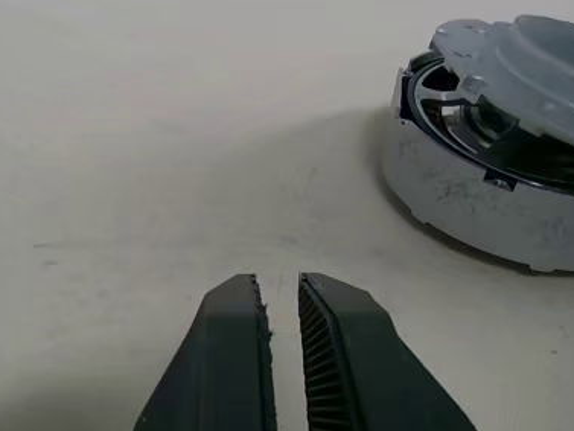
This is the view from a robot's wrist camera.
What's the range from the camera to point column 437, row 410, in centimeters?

Close to 6.6cm.

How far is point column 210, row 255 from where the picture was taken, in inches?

Roughly 6.6in.

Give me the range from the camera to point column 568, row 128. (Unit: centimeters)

Roughly 16.7cm from the viewpoint.

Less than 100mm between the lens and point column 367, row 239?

no

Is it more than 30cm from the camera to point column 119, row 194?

no

